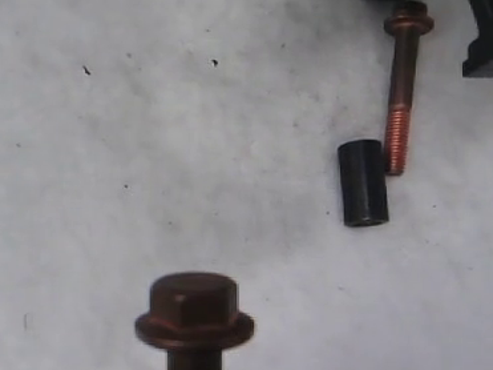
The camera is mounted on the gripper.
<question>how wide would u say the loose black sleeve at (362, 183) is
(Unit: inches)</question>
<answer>0.7 in</answer>
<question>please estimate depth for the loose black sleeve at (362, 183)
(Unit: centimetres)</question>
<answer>26.4 cm</answer>
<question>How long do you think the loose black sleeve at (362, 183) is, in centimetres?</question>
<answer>3.5 cm</answer>
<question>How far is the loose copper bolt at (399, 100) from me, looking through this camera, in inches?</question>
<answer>11.0 in</answer>
